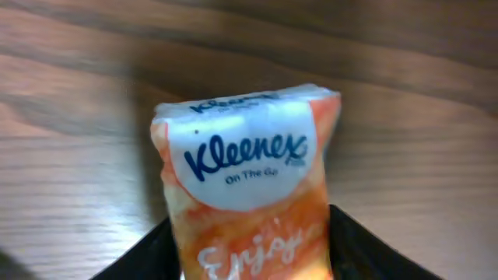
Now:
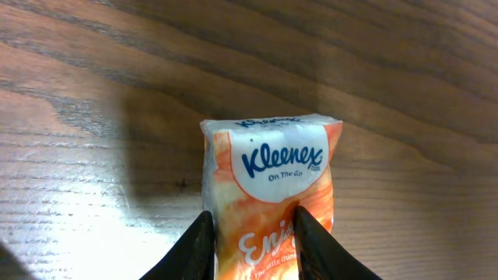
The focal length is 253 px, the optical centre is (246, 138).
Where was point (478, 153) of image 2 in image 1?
out of view
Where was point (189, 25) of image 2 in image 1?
out of view
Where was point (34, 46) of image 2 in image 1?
out of view
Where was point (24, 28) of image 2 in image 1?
out of view
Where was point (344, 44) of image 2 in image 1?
out of view
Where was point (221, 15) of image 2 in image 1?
out of view
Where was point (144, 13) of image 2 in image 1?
out of view
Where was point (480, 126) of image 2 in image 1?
out of view
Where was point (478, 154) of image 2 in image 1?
out of view
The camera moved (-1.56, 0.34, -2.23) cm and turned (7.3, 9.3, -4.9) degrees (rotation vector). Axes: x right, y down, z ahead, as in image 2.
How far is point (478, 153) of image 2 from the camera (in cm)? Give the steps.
Match in image 1: out of view, so can't triangulate
Depth ≈ 16.3 cm
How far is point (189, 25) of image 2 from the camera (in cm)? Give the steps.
Match in image 1: out of view, so can't triangulate
Depth ≈ 9.8 cm
